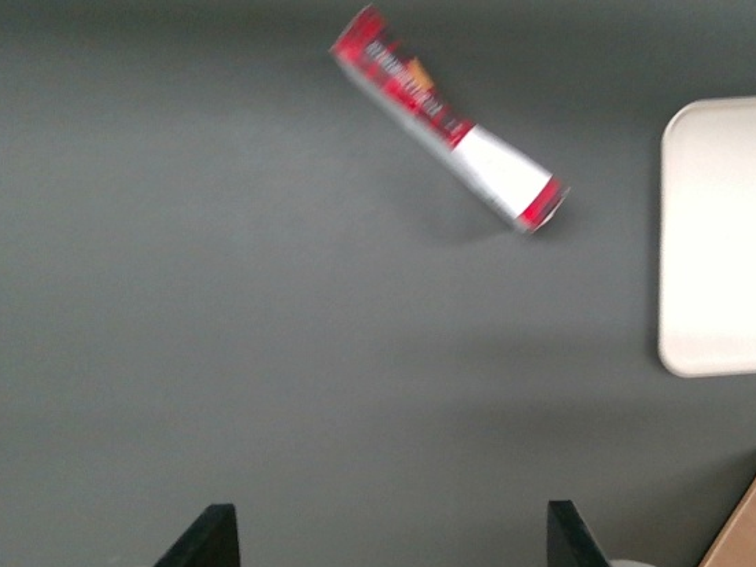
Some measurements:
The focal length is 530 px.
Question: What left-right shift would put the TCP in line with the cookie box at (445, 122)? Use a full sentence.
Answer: The left/right gap between the gripper fingers and the cookie box at (445, 122) measures 2.7 cm right.

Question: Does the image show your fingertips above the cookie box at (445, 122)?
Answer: No.

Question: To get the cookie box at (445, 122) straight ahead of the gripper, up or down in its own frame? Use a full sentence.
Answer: In gripper coordinates, pointing straight at the cookie box at (445, 122) requires the gripper to move up.

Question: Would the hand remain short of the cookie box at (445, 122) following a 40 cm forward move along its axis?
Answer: No

